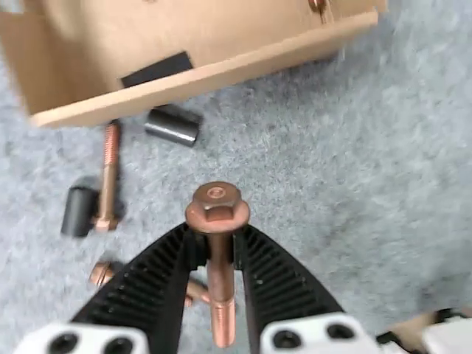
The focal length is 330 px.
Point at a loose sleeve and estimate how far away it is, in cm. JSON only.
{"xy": [172, 125], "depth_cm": 22.5}
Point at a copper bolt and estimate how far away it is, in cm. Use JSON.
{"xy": [216, 209], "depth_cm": 11.4}
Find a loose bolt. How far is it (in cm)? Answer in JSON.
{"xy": [109, 177], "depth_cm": 23.3}
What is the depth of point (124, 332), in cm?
7.4
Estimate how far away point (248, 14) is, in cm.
23.5
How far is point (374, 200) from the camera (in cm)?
25.3
